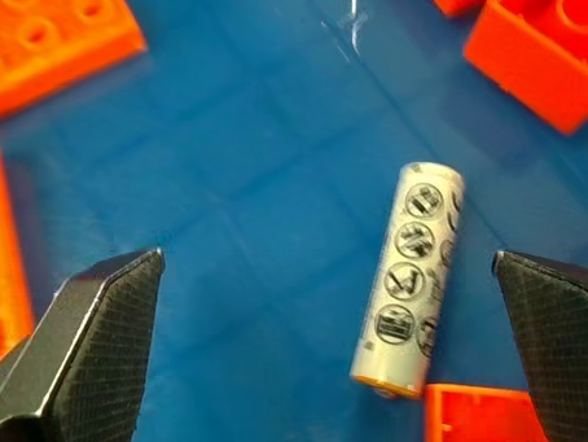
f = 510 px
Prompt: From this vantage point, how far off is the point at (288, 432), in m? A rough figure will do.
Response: 0.11m.

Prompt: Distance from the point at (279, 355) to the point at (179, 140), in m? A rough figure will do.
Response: 0.06m.

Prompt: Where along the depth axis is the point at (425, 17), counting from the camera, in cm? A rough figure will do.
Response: 15cm.

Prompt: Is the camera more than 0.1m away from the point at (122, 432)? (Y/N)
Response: N.

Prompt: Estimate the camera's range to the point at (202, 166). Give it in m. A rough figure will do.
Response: 0.14m.

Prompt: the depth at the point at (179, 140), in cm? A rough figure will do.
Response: 14cm.

